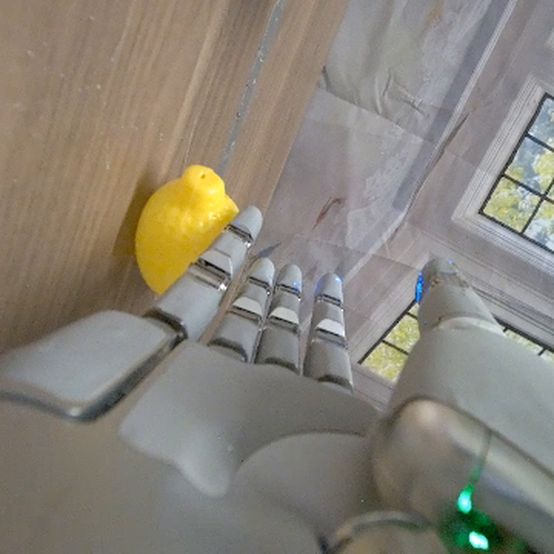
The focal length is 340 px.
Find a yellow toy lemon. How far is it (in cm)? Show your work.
Pixel: (191, 208)
Edges: (138, 262), (221, 180)
Size in the image = sqrt((221 - 138)**2 + (262 - 180)**2) = 117 px
Physical size ~ 6.0 cm
Distance = focal length * physical size / size in the image = 340 * 6.0 / 117 = 17.4 cm
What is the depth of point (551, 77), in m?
0.455
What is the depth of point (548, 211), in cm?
48.4
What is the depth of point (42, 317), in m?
0.144
